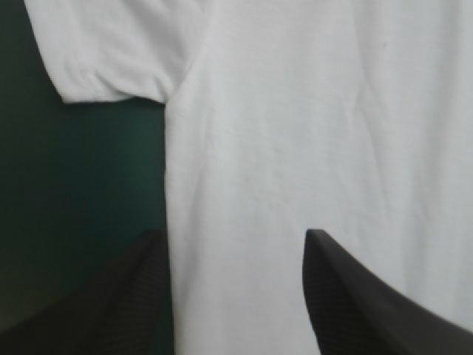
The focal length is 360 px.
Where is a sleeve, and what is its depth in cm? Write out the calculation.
Pixel: (107, 49)
Endpoints: (40, 51), (197, 51)
Apparent span = 197 - 40 = 157 px
Physical span ≈ 8.8 cm
Distance = focal length * physical span / apparent span = 360 * 8.8 / 157 = 20.2 cm
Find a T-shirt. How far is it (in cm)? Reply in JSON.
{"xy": [319, 114], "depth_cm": 23.0}
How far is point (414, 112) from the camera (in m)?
0.244
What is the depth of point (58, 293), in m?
0.185
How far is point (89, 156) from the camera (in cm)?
20.2
